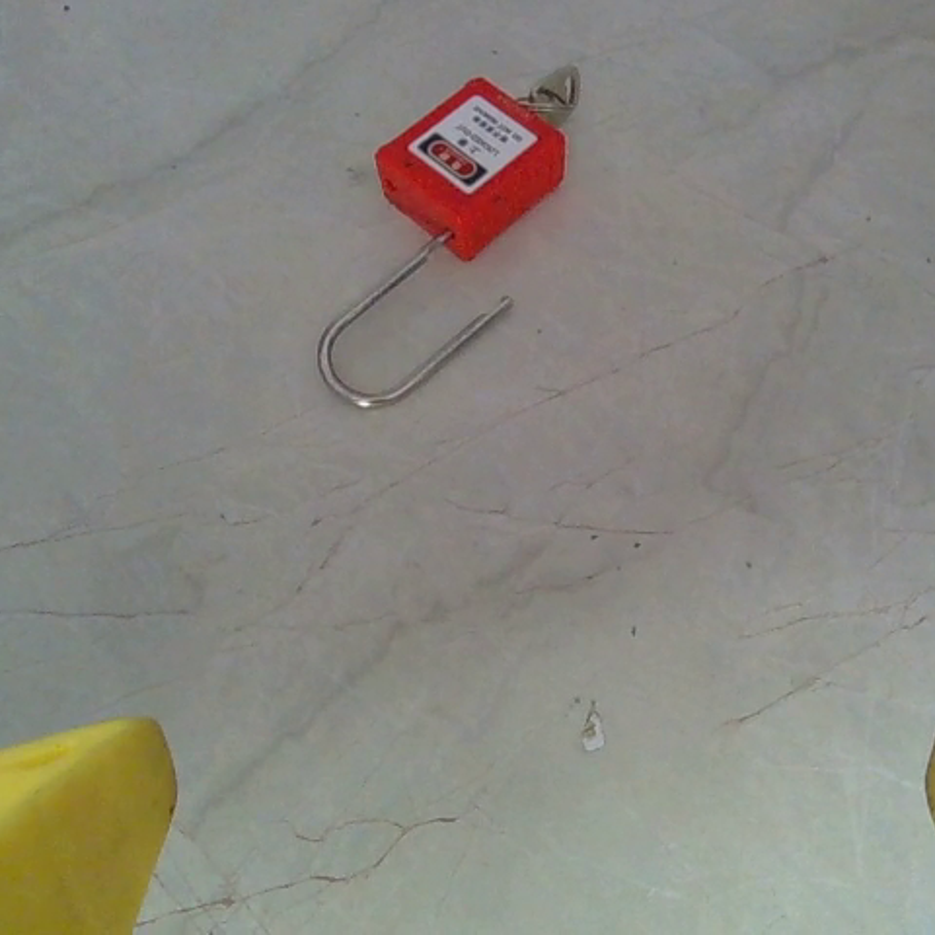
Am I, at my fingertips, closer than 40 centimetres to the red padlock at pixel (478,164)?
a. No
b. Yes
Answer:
b.
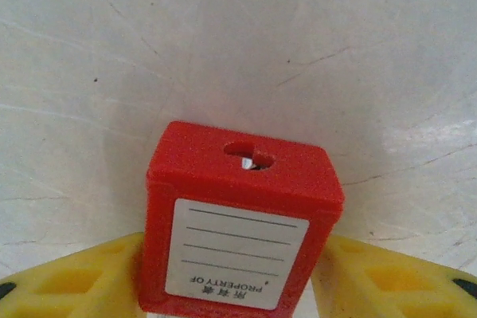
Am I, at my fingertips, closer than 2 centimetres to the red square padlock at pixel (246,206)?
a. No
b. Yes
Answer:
a.
